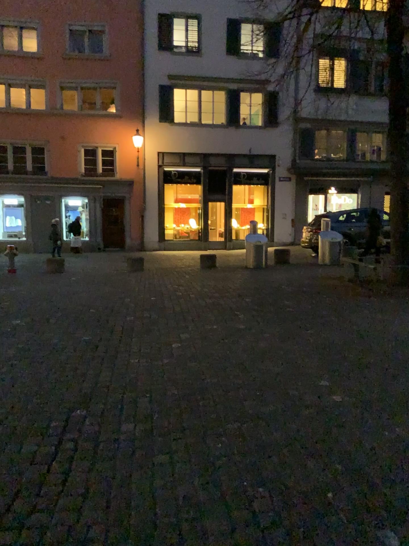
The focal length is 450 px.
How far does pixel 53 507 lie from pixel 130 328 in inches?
119

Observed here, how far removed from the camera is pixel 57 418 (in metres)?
2.85

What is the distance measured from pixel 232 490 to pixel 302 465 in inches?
16.6

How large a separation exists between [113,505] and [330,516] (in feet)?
3.09

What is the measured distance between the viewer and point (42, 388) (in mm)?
3326

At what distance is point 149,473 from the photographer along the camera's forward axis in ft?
7.34

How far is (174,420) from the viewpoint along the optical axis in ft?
9.21

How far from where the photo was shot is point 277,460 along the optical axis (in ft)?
7.66

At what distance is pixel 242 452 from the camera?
7.94 ft

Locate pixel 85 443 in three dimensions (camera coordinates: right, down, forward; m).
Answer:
(-0.67, 0.99, 2.54)

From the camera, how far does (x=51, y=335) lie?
15.5 feet

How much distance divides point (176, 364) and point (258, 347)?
0.88 meters

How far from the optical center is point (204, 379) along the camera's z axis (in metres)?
3.49

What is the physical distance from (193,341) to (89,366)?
1.14 m

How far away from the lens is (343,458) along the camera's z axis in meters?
2.35

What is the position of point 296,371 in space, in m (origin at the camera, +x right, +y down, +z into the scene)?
(0.75, 0.84, 3.66)

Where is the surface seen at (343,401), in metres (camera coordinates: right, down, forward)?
(0.95, 0.91, 3.08)
